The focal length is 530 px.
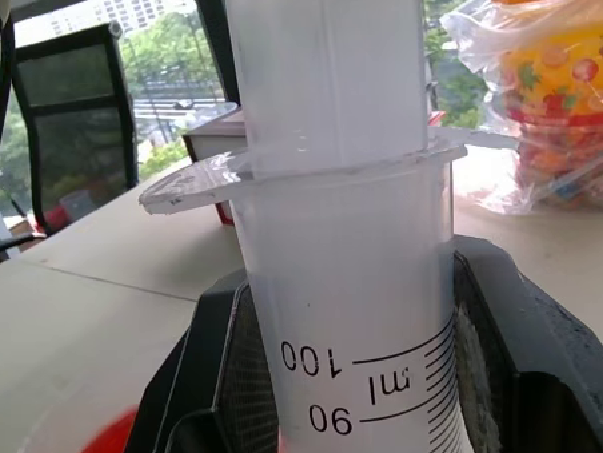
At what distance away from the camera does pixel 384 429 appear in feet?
0.266

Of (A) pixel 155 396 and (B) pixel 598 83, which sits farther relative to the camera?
(B) pixel 598 83

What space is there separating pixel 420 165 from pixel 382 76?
1.3cm

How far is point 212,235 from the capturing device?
0.561m

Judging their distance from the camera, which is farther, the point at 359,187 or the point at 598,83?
the point at 598,83

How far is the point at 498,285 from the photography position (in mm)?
73

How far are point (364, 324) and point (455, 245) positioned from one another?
21 mm

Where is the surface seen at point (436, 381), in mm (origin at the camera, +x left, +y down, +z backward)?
(-21, 24, -81)

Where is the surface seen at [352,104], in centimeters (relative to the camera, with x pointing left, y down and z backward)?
(-0.7, -1.6, -7.1)

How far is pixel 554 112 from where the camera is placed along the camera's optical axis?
0.402 m

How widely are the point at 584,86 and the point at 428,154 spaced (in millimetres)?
377

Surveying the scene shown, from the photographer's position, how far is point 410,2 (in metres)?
0.069

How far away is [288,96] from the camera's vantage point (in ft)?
0.235

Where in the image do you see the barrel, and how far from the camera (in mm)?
[350, 333], 76 mm

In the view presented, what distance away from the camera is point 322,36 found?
0.226ft

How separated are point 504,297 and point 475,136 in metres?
0.025

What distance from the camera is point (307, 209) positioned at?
7.2cm

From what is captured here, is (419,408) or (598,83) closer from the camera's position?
(419,408)
